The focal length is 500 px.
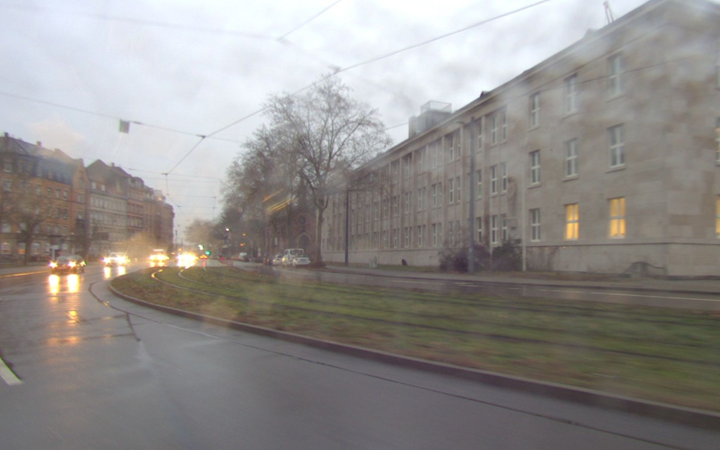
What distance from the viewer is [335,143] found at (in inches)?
1871

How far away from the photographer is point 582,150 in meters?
26.0

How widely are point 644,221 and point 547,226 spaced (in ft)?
22.7

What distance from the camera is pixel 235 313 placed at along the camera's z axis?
11456 millimetres

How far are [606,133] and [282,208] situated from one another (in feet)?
162

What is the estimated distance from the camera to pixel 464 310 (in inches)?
463

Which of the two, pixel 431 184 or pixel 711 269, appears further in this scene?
pixel 431 184

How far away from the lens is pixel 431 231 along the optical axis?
1761 inches

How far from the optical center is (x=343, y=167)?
43972 millimetres

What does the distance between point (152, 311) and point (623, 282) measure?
716 inches

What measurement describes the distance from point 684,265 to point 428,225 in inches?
1002

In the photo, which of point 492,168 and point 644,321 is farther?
point 492,168

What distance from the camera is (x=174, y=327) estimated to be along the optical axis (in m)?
10.3

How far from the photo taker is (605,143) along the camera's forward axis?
2438cm

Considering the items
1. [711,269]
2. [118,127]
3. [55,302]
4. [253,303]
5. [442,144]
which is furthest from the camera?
[442,144]

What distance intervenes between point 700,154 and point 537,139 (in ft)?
31.7

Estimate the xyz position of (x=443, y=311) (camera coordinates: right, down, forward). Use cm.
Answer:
(202, 202, 1175)

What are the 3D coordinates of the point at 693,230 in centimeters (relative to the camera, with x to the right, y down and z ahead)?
(1488, 25, 2103)

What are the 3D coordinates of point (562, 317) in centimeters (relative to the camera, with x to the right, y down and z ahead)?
(442, 195, 1041)

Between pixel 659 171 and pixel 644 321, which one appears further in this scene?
pixel 659 171

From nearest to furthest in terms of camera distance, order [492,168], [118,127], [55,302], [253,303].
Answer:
[253,303] → [55,302] → [118,127] → [492,168]

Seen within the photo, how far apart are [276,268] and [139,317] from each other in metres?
50.8

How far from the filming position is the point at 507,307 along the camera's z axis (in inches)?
481
